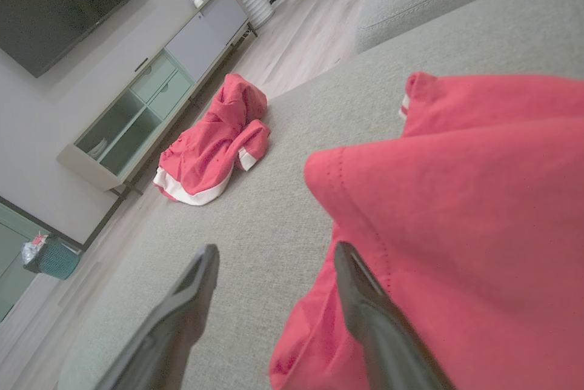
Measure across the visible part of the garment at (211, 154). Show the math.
True span ≈ 17.0 cm
Edges: (175, 199), (262, 93)
Span in pixels = sqrt((262 - 175)^2 + (199 - 93)^2) = 137 px
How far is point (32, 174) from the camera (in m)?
1.812
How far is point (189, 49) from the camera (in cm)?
229.8
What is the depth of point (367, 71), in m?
0.268
